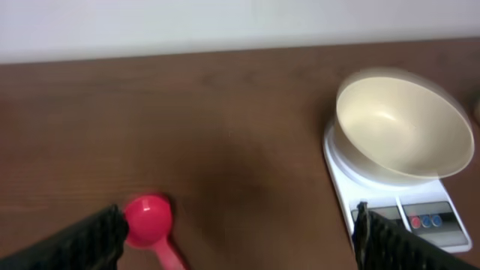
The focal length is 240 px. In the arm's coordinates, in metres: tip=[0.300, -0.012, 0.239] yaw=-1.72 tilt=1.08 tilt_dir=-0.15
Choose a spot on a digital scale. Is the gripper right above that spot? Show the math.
Digital scale: pixel (417, 206)
Spot straight below the gripper: below the picture
Gap right in the picture ≈ 0.242 m
Gap up in the picture ≈ 0.088 m
Picture right, in the arm's axes = (cos(yaw), sin(yaw)) = (cos(-1.72), sin(-1.72)) = (-0.149, -0.989)
Picture up, in the arm's axes = (-sin(yaw), cos(yaw)) = (0.989, -0.149)
Move = gap right · picture right + gap up · picture up = 0.242 · (-0.149, -0.989) + 0.088 · (0.989, -0.149) = (0.051, -0.252) m
Goal = tip + move = (0.300, -0.012) + (0.051, -0.252) = (0.351, -0.264) m
Distance to move = √(0.051² + (-0.252)²) = 0.257 m
Lined up (within 0.02 m)? 0.257 ≥ 0.02, so no
